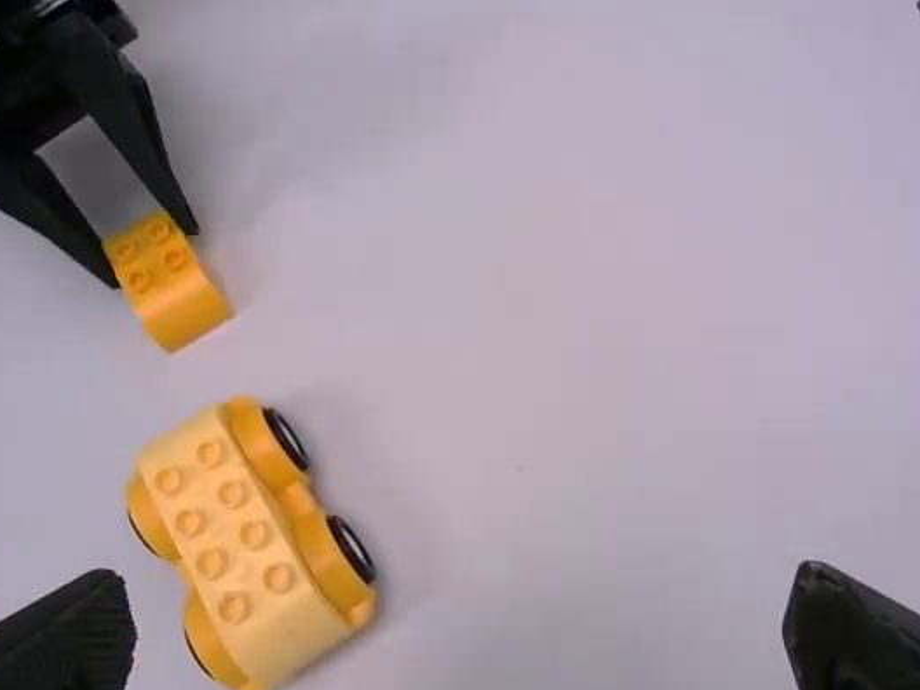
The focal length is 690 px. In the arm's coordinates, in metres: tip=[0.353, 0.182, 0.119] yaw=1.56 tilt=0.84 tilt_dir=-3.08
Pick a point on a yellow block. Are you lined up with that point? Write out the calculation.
Yellow block: pixel (176, 302)
Where the gripper would land, going straight down: (491, 622)
Error right in the picture ≈ -0.122 m
Error up in the picture ≈ 0.120 m
Picture right, in the arm's axes = (cos(yaw), sin(yaw)) = (cos(1.56), sin(1.56)) = (0.011, 1.000)
Picture up, in the arm's axes = (-sin(yaw), cos(yaw)) = (-1.000, 0.011)
Move = error right × picture right + error up × picture up = -0.122 × (0.011, 1.000) + 0.120 × (-1.000, 0.011) = (-0.121, -0.121) m
New position = tip + move = (0.353, 0.182) + (-0.121, -0.121) = (0.232, 0.061) m
Length of the move = √((-0.121)² + (-0.121)²) = 0.171 m
Lined up (within 0.02 m)? 0.171 ≥ 0.02, so no
